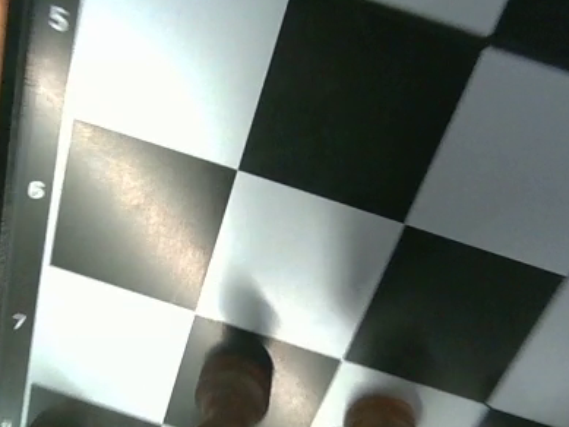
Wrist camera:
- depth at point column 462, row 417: 11.9 cm
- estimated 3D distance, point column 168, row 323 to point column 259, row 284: 2.1 cm
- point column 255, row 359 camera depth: 11.7 cm
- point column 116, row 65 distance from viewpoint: 9.8 cm
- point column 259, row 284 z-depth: 11.1 cm
